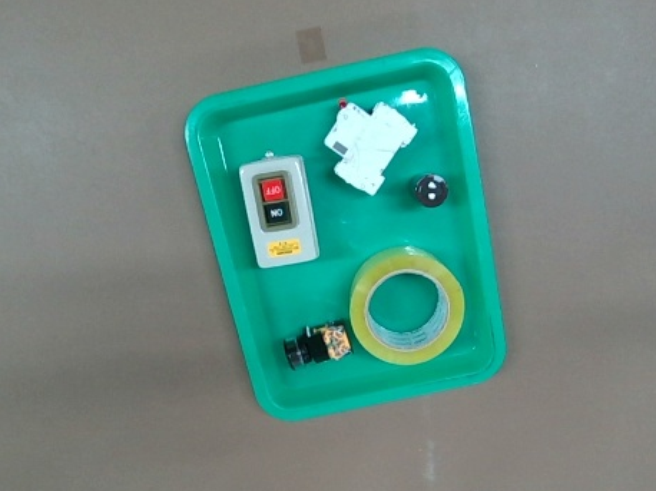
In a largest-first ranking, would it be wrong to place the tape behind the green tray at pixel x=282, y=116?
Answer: No
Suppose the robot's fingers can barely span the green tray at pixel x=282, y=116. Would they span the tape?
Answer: Yes
